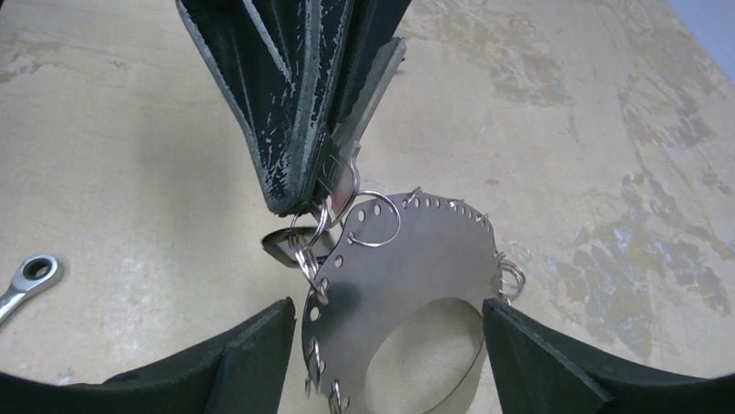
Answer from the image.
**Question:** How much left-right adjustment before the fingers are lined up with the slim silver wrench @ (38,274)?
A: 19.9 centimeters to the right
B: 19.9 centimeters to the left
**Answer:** B

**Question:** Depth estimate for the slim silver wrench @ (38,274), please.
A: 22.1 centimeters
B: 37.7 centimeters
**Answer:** A

